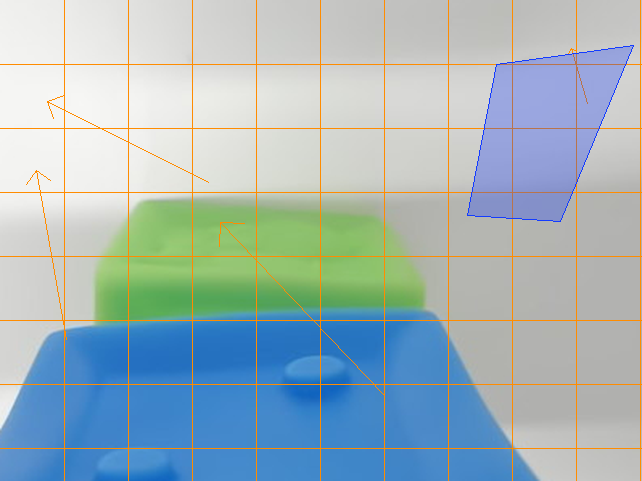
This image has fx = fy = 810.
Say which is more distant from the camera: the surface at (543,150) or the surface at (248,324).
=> the surface at (543,150)
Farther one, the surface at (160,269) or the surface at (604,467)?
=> the surface at (604,467)
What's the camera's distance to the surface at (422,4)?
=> 17.2 cm
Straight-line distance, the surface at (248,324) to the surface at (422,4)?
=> 9.4 cm
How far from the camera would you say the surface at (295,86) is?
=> 17.4 cm
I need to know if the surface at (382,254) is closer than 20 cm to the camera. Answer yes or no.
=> yes
